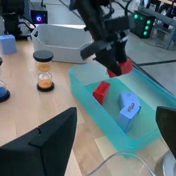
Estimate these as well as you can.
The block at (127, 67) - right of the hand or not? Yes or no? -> Yes.
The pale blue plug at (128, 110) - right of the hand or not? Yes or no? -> Yes.
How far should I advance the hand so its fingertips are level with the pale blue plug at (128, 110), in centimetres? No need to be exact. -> Around 20 centimetres.
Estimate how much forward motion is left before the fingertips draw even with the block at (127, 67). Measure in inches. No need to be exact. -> Around 12 inches.
